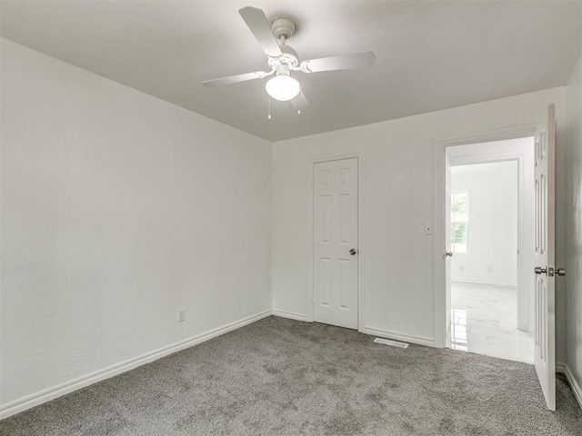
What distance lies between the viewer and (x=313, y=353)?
2959 millimetres

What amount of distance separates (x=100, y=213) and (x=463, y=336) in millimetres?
3835

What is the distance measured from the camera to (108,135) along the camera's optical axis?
2531 millimetres

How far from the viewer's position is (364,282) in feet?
11.7

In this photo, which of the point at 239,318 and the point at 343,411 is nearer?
the point at 343,411

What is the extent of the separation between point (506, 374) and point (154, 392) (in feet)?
9.07

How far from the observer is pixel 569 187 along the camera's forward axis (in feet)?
8.11

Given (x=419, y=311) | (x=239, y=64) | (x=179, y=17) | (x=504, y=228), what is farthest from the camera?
(x=504, y=228)

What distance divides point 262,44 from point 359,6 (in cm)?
57

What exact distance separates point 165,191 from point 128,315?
1139mm

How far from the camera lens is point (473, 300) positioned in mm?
5262

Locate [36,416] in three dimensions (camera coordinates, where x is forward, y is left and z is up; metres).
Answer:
(1.98, 1.62, -1.26)

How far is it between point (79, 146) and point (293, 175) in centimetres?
242

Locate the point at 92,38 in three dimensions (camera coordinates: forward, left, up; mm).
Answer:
(1962, 1250, 1130)

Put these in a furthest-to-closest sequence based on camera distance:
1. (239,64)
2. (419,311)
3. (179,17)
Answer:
(419,311) > (239,64) > (179,17)

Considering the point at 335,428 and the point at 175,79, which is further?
the point at 175,79

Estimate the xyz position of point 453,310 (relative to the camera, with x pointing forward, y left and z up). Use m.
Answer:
(4.60, -2.40, -1.36)

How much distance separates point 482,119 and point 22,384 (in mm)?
4201

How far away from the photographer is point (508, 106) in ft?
9.26

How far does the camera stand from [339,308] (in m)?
3.77

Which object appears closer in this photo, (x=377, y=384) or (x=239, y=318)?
(x=377, y=384)

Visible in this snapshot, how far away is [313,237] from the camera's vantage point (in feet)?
13.1

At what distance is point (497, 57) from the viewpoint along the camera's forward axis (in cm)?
213
